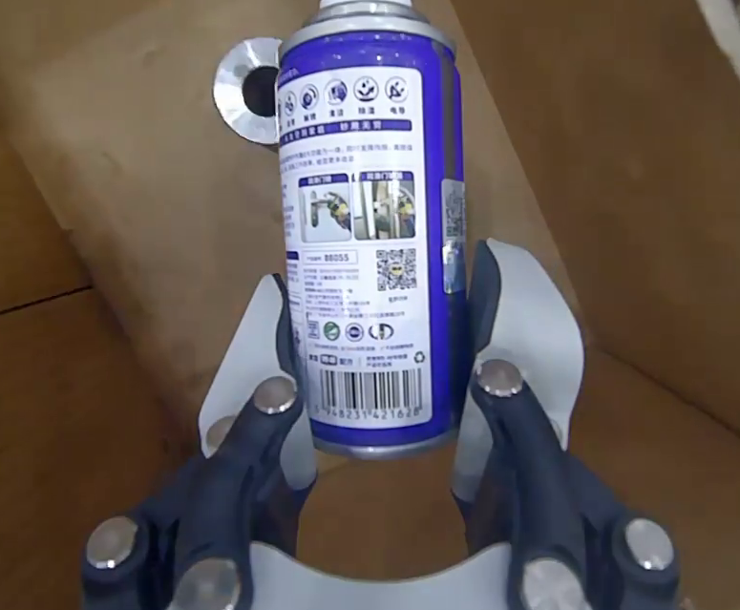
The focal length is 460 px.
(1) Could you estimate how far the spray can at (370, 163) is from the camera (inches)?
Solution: 3.7 inches
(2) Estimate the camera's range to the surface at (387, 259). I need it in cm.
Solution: 9.6 centimetres
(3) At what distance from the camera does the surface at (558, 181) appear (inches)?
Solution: 7.2 inches
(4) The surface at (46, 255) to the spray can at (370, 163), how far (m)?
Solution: 0.193 metres
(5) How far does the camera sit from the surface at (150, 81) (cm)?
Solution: 21.4 centimetres
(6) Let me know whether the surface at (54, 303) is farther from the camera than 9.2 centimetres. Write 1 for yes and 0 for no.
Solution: 1
